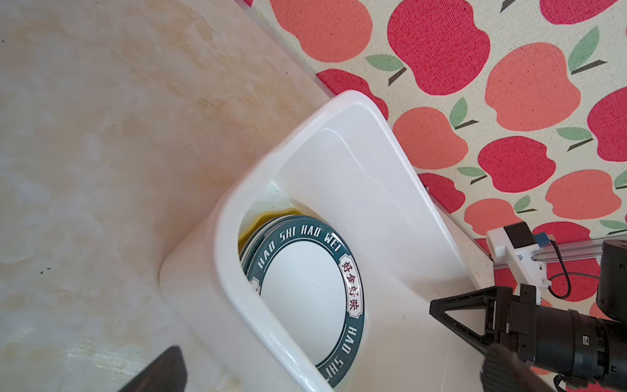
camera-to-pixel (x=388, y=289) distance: 17.4 in
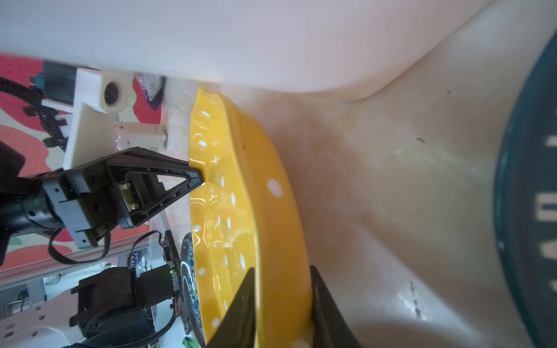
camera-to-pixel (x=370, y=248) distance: 4.2 in
